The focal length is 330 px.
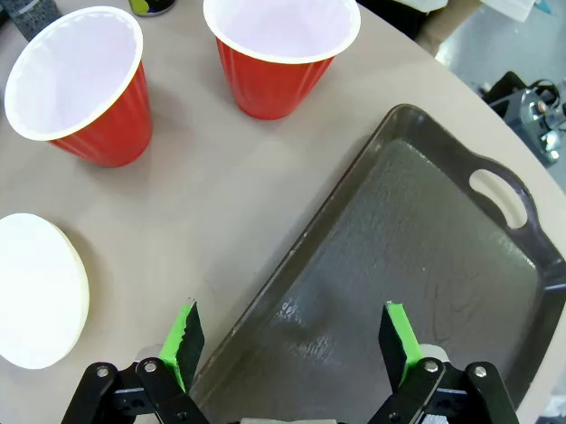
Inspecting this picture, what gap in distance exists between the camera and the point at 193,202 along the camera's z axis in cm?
24.9

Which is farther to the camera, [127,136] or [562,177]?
[562,177]

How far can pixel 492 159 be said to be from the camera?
266 millimetres

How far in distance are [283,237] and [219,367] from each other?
0.11 metres

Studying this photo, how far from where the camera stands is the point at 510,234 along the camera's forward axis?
0.916 ft

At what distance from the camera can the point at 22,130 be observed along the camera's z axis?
0.14 meters

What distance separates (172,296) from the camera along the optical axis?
0.23 m

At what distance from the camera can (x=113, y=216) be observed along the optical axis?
23.8 centimetres

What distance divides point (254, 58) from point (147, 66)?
0.16m

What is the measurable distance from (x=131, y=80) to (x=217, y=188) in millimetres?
117

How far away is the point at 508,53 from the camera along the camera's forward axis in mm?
1488

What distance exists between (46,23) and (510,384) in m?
0.62

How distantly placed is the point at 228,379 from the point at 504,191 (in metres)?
0.32

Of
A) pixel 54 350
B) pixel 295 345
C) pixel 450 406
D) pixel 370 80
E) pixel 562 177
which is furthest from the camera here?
pixel 562 177

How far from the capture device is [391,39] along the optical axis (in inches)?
12.07

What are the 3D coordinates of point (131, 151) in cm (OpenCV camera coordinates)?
(-11.4, -4.6, 22.7)

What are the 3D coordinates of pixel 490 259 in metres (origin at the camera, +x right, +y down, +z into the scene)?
(0.201, 0.045, 0.271)

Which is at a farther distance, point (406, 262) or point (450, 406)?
point (406, 262)

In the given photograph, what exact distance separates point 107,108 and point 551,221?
0.43 m

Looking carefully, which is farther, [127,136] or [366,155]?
[366,155]

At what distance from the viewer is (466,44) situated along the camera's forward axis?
5.045ft

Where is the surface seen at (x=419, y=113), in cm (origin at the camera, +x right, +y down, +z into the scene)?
(12.0, -8.7, 26.3)

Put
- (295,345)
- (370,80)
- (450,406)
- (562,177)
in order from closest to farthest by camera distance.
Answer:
(450,406) < (295,345) < (370,80) < (562,177)
